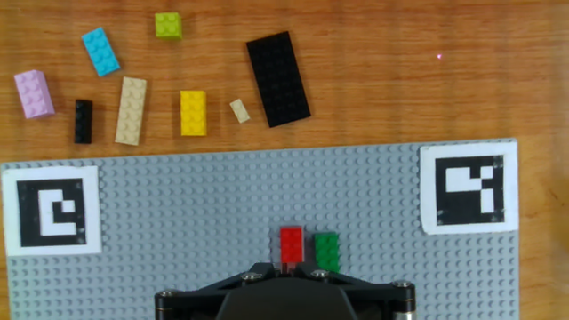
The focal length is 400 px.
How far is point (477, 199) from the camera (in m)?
0.299
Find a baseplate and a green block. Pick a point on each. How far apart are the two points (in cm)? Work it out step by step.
Baseplate: at (196, 208), depth ≈ 30.1 cm
Green block: at (169, 20), depth ≈ 28.6 cm
Offset in the image plane ≈ 13.6 cm
Depth offset = 30.1 − 28.6 = 1.5 cm
Straight-line distance = √(offset in the image plane² + depth offset²) = √(13.6² + 1.5²) = 13.7 cm
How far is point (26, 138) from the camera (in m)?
0.302
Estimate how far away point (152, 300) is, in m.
0.304
